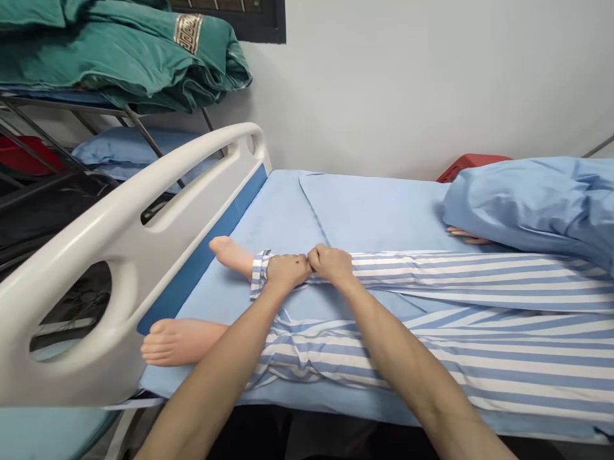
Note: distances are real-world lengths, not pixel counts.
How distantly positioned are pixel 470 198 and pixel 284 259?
53.3 centimetres

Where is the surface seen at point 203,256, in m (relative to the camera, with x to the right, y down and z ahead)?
(-0.237, 0.081, 0.477)

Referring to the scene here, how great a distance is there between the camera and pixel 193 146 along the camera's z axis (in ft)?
1.39

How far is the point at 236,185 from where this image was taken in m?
0.58

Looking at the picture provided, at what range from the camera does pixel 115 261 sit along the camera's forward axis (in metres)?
0.30

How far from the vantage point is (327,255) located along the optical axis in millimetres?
392

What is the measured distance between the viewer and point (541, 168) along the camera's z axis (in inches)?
16.51

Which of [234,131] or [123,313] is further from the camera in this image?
[234,131]

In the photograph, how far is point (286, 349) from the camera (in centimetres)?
31.3

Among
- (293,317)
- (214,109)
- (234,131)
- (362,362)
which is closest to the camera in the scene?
(362,362)

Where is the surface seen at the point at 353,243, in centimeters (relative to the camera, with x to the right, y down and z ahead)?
(14.0, 5.4, 57.9)

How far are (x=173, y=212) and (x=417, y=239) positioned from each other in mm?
638

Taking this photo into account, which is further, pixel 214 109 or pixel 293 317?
pixel 214 109

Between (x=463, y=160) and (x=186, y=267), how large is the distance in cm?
143.9

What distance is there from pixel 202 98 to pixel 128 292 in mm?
984

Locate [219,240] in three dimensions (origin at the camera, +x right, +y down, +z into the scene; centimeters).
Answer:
(-15.4, 2.5, 36.6)

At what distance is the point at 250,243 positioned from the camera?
564 millimetres

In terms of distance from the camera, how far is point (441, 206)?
0.71m

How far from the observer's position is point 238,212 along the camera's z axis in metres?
0.63

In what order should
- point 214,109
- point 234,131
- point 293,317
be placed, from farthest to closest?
1. point 214,109
2. point 234,131
3. point 293,317

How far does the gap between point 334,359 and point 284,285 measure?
0.17 m

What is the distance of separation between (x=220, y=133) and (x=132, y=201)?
0.32m

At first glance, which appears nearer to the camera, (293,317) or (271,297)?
(271,297)
